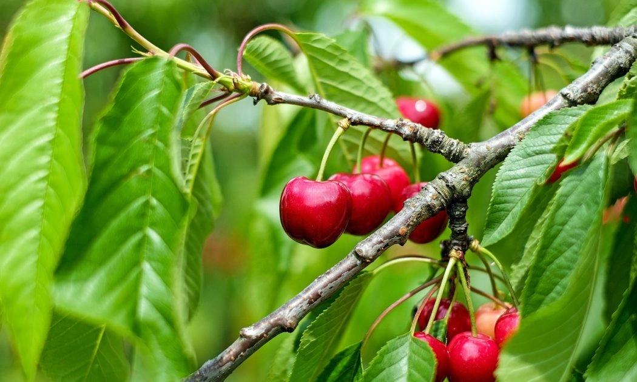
The cherry stem at 395,305: how much farther than the serrated green leaf at 566,234?
[A] 5.6 cm
[B] 11.2 cm
A
Please determine how far apart the red cherry at 315,211 and the cherry stem at 395,305 are.
[A] 4.3 cm
[B] 2.5 cm
[C] 7.6 cm
A
From this vantage point, how far off is point 72,187?
[A] 28.6 cm
[B] 6.9 cm
[C] 14.0 cm
A
please estimate depth for the green leaf at 525,173
[A] 30.4 cm
[B] 15.2 cm
A
What's the camera depth reading for the red cherry at 315,211?
[A] 33.6 cm
[B] 112.0 cm
[C] 61.3 cm
A
From where this photo was taken, how far away is point 99,294?
[A] 29.5 cm
[B] 63.1 cm
[C] 13.8 cm
A
depth of point 136,295
[A] 15.0 cm
[B] 29.7 cm
B
the depth at point 82,241?
[A] 15.4 cm
[B] 30.2 cm
B
